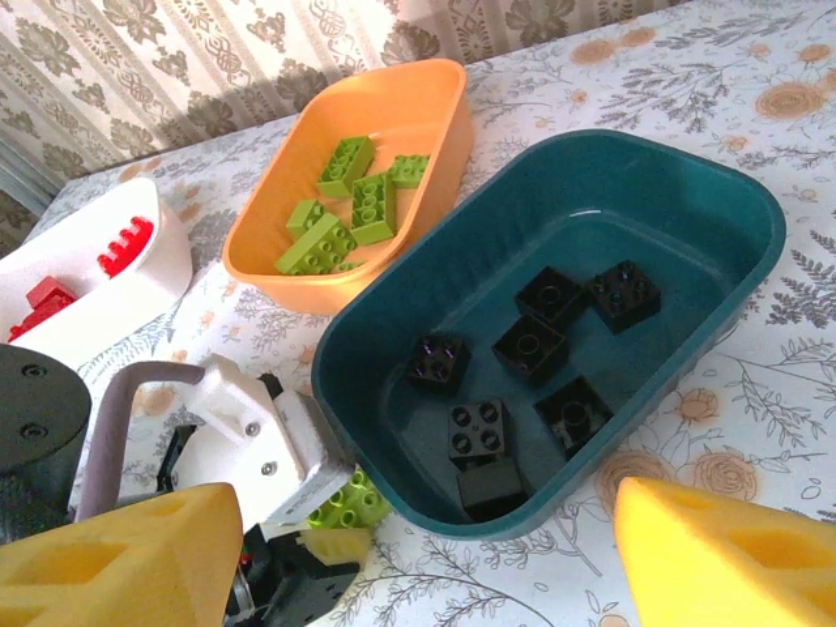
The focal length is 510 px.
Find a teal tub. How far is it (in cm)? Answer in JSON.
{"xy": [771, 235], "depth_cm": 24.4}
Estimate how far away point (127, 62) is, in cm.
61.1
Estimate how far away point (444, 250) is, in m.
0.327
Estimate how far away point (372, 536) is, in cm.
29.2
